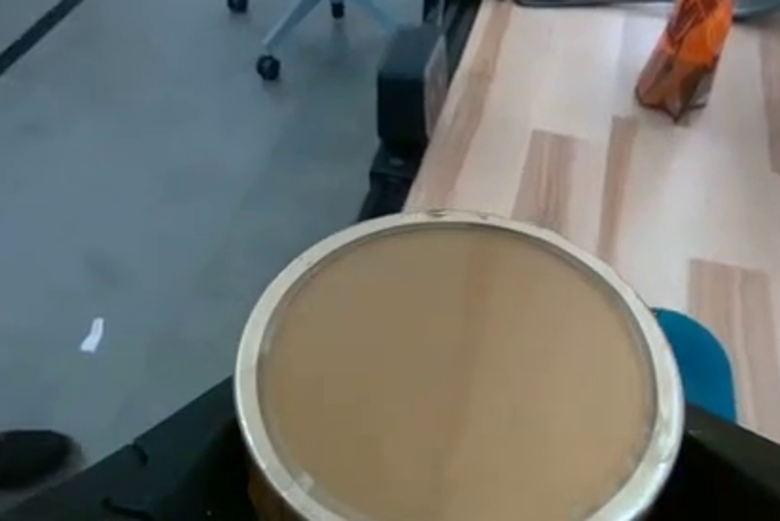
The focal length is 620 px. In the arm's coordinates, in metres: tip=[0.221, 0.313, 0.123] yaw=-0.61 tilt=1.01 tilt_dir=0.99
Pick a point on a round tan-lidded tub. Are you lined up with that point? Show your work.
Round tan-lidded tub: pixel (455, 400)
Going straight down, the gripper lands at: (445, 396)
Error right in the picture: about 0.000 m
Error up in the picture: about -0.014 m
Picture right, in the arm's axes = (cos(yaw), sin(yaw)) = (cos(-0.61), sin(-0.61)) = (0.820, -0.573)
Picture up, in the arm's axes = (-sin(yaw), cos(yaw)) = (0.573, 0.820)
Move = error right * picture right + error up * picture up = 0.000 * (0.820, -0.573) + (-0.014) * (0.573, 0.820) = (-0.008, -0.011) m
Goal = tip + move = (0.221, 0.313) + (-0.008, -0.011) = (0.213, 0.302) m
Distance to move = sqrt((-0.008)^2 + (-0.011)^2) = 0.014 m
Lined up (within 0.02 m)? 0.014 < 0.02, so yes
